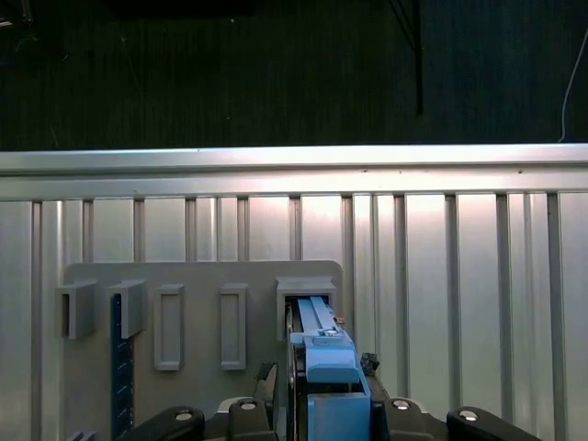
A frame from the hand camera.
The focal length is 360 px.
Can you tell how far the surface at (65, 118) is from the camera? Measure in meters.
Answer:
1.081 m
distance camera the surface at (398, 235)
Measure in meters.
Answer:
0.278 m
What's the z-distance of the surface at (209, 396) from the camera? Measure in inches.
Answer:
10.4 in
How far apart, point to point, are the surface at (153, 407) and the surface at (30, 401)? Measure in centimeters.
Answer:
9.5 cm
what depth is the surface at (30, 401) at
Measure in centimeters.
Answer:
27.0 cm
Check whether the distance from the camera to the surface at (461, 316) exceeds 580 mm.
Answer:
No
